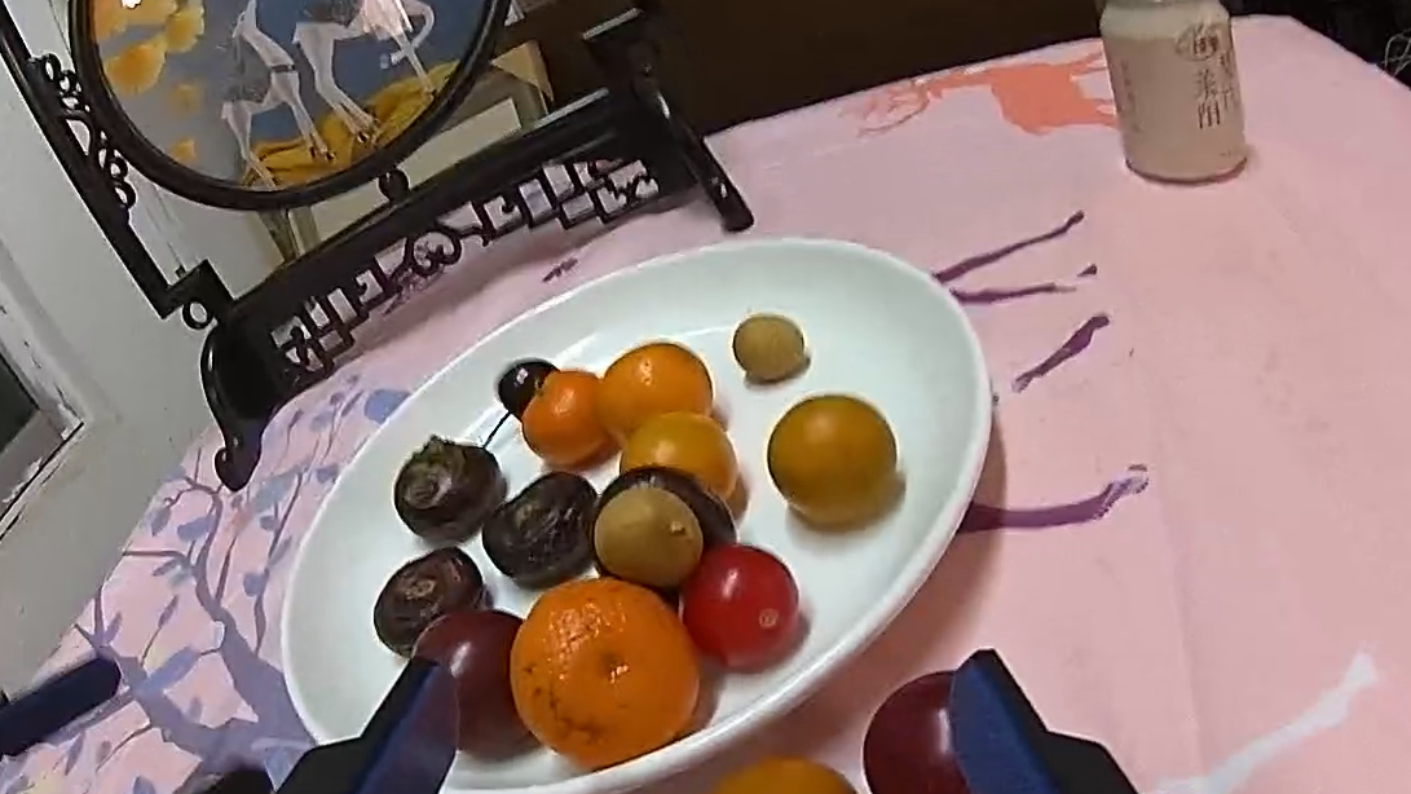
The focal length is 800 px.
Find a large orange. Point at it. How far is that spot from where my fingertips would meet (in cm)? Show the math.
Where the fingertips would meet: pixel (717, 677), depth ≈ 12.9 cm
Large orange: pixel (604, 673), depth ≈ 17.0 cm
Ahead = object depth - fingertip depth = 17.0 - 12.9 = 4.1 cm
Right of the fingertips ≈ -2.4 cm
Down from the fingertips ≈ 1.1 cm
Straight-line distance = √(ahead² + right² + down²) = √(4.1² + (-2.4)² + 1.1²) = 4.9 cm
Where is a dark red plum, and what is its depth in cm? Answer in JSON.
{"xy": [920, 763], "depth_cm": 13.9}
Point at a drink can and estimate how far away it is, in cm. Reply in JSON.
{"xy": [1172, 80], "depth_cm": 27.2}
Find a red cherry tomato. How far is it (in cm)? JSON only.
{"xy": [741, 605], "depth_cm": 18.6}
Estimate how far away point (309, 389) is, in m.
0.524
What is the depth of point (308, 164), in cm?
43.7
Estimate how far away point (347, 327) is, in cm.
51.1
